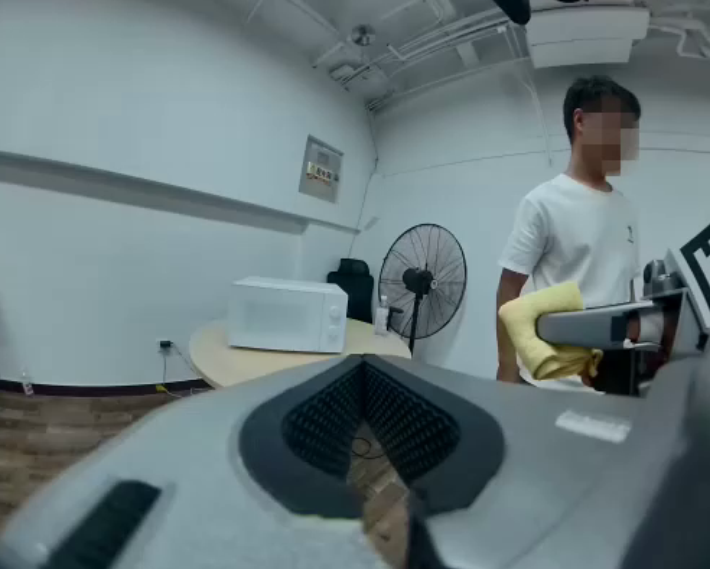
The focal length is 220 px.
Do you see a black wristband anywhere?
no

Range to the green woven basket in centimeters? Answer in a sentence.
I don't see the green woven basket anywhere in the frame.

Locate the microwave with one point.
column 289, row 314

